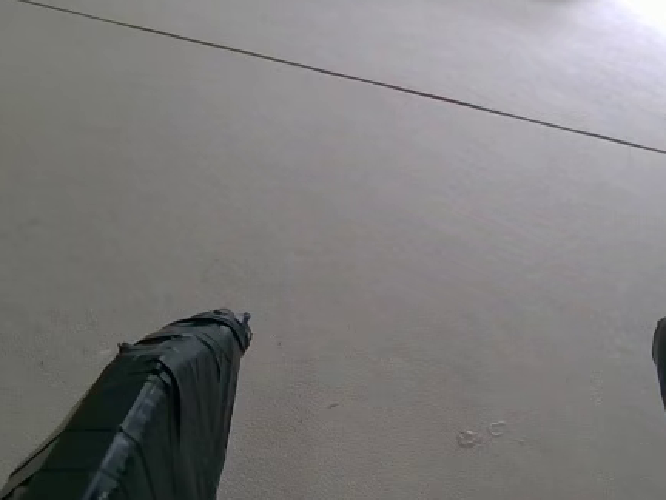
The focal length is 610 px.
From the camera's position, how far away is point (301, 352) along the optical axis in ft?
0.515

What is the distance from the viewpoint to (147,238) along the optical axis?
0.577ft

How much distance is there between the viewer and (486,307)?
179mm

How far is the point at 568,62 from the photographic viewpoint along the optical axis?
0.312 m

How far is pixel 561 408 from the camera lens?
6.20 inches

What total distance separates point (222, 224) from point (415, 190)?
0.068 metres

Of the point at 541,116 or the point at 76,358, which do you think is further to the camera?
the point at 541,116

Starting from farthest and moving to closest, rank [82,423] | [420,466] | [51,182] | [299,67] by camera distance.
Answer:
[299,67]
[51,182]
[420,466]
[82,423]

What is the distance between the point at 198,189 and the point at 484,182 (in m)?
0.102

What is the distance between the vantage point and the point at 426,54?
28.4 cm

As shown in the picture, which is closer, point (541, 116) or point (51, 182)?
point (51, 182)

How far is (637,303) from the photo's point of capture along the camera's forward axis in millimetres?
192

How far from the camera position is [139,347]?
8.0 centimetres

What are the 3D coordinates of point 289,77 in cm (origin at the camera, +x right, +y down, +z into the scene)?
(-1.7, -6.7, 24.6)

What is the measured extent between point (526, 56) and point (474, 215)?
0.461 ft

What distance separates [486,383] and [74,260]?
0.375 ft

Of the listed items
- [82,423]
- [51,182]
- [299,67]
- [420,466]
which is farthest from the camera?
[299,67]

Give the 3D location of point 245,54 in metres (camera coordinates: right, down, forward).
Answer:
(-0.034, -0.078, 0.252)

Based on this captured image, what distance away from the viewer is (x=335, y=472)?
0.443 feet

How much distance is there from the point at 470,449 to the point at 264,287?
70mm

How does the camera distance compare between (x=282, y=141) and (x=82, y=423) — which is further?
(x=282, y=141)

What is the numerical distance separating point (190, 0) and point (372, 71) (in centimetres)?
8.5

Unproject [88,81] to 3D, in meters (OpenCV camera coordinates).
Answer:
(-0.084, -0.058, 0.222)
